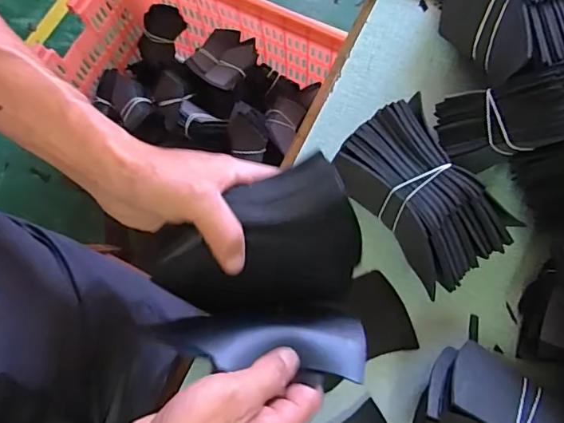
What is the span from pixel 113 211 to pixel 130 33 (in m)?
0.989

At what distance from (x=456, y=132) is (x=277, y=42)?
2.576 ft

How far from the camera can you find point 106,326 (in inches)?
15.69

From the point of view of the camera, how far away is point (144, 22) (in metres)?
1.177

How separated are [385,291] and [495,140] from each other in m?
0.158

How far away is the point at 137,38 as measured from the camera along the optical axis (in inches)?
48.76

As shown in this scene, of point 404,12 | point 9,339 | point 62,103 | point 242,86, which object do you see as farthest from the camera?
point 242,86

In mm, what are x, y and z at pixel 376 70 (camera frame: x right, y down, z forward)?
(94, -140, 489)

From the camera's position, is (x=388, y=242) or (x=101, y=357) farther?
(x=388, y=242)

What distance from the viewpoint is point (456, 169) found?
0.380m

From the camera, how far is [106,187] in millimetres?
338

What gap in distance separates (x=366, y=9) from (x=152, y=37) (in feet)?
2.607

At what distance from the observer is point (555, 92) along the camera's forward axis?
0.354m

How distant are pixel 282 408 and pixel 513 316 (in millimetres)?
239

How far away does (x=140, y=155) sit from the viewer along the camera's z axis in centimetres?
33.6

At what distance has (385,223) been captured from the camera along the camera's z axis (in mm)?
441

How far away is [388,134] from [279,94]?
77.7 cm

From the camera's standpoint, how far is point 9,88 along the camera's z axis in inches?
12.41

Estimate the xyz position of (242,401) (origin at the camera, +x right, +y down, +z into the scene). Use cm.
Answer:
(-2.2, 10.4, 27.3)

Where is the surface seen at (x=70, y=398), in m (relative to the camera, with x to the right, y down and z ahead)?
(-0.157, 0.139, 0.373)

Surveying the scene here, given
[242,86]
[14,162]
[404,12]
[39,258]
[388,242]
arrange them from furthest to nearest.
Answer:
[242,86] > [14,162] > [404,12] > [388,242] > [39,258]

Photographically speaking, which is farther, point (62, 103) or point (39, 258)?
point (39, 258)

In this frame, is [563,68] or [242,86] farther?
[242,86]
